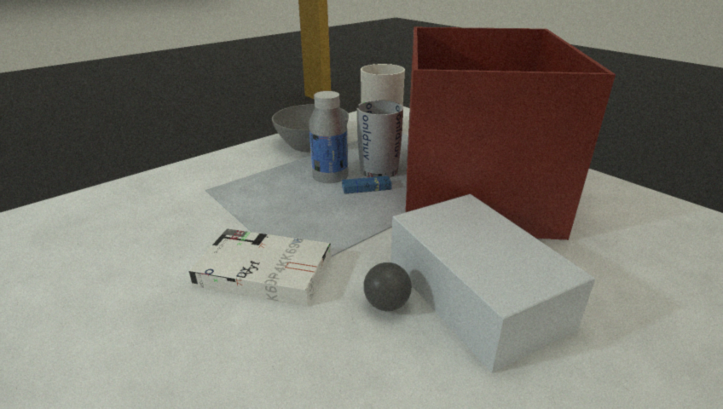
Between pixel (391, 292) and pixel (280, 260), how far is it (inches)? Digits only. 4.4
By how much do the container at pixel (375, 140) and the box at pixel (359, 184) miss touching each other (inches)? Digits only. 0.4
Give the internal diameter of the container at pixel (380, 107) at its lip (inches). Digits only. 2.1
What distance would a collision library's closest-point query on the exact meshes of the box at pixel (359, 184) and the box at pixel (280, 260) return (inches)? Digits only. 4.8
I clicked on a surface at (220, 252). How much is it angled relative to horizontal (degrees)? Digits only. 0
